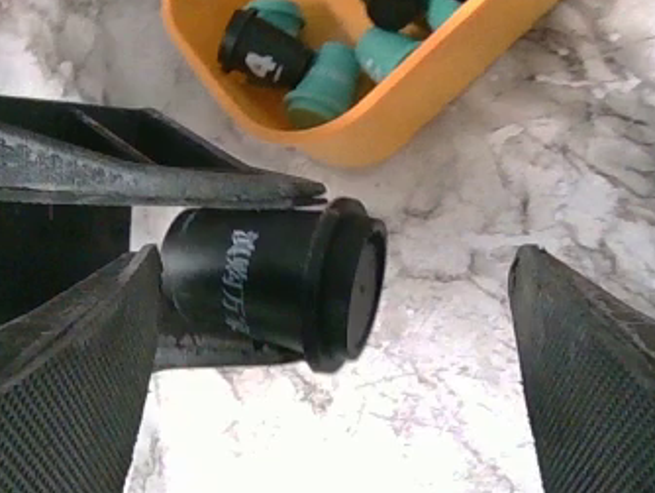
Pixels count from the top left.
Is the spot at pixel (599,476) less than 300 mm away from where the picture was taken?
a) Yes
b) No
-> a)
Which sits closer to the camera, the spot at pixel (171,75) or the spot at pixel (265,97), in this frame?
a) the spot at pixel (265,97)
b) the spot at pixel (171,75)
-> a)
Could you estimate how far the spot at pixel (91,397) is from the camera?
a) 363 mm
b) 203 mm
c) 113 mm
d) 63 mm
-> c)
